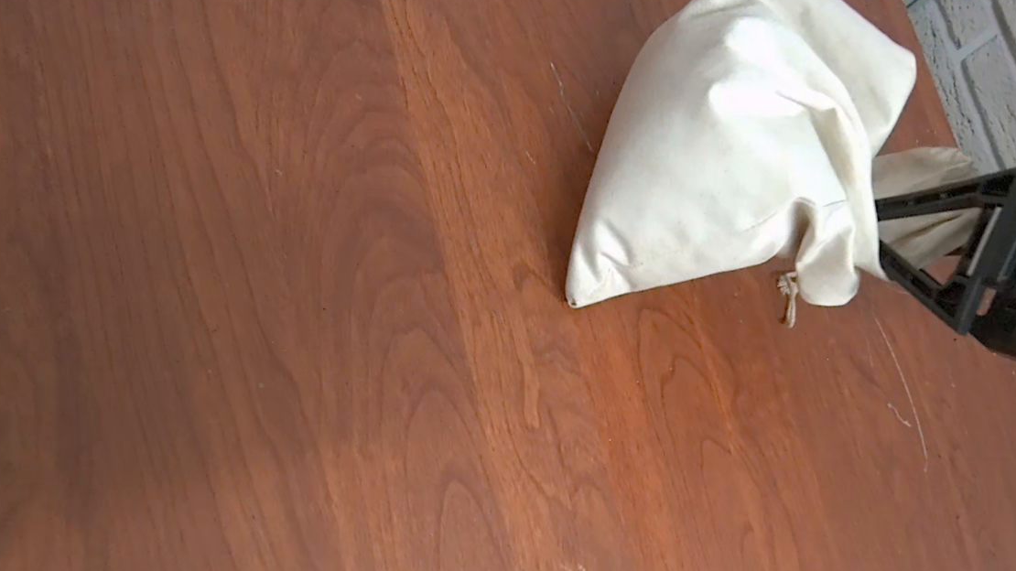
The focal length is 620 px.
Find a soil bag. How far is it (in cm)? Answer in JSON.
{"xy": [721, 177], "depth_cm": 27.5}
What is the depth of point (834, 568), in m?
0.364
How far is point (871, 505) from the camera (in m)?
0.399
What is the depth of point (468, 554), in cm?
25.1
